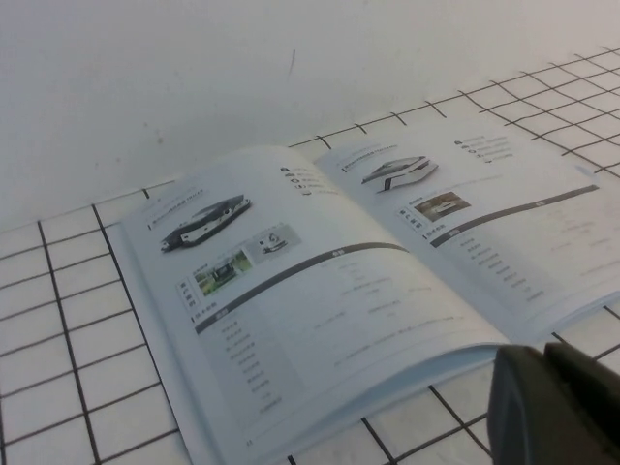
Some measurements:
Is the book at pixel x=338, y=280 in excess of 200 mm from the lens?
a: Yes
b: No
-> a
Is the spot at x=104, y=394 in excess of 200 mm from the lens?
a: No
b: Yes
-> b
Is the spot at x=597, y=216 in excess of 620 mm from the lens?
a: Yes
b: No
-> b
Is the spot at x=312, y=344 in excess of 200 mm from the lens?
a: No
b: Yes
-> b
Is the spot at x=502, y=297 in excess of 200 mm from the lens?
a: Yes
b: No
-> a
Is the spot at x=604, y=48 in excess of 400 mm from the lens?
a: No
b: Yes
-> b
What's the camera depth reading for the spot at x=340, y=174?
a: 559 mm
b: 2265 mm
c: 1125 mm
-> a
the camera and the spot at x=59, y=266 more than 260 mm apart?
a: Yes
b: No
-> a
